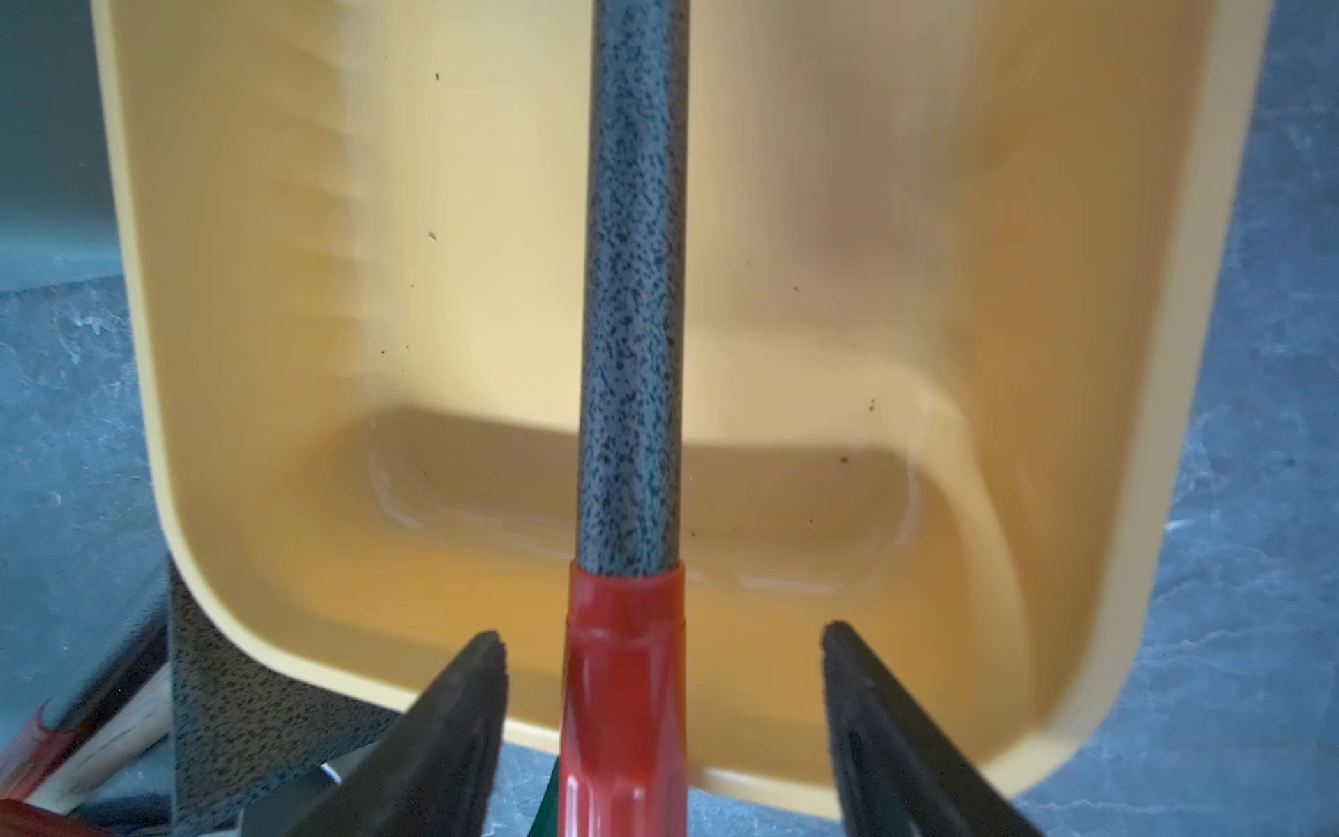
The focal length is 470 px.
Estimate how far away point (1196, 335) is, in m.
0.08
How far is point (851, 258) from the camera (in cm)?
15.2
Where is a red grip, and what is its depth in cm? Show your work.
Position in the image: (625, 745)
Endpoints: (564, 700), (684, 700)
Span in the image = 684 - 564 = 120 px
True span ≈ 2.0 cm
Distance = focal length * true span / span in the image = 470 * 2.0 / 120 = 7.8 cm
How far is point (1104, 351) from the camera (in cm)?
9.3
